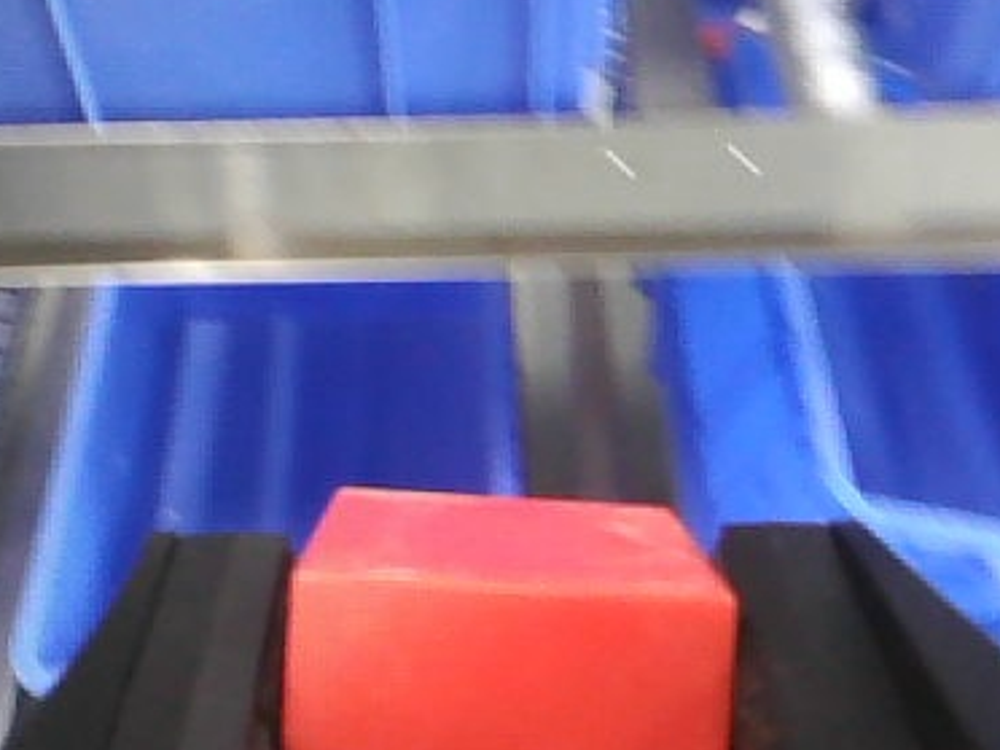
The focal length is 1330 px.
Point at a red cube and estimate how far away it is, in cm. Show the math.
Position in the image: (506, 702)
Endpoints: (286, 717), (729, 717)
Span in the image = 729 - 286 = 443 px
Real span ≈ 3.4 cm
Depth = focal length * real span / span in the image = 1330 * 3.4 / 443 = 10.2 cm
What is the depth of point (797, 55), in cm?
68.9
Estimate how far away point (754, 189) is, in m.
0.612
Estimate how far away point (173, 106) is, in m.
0.607
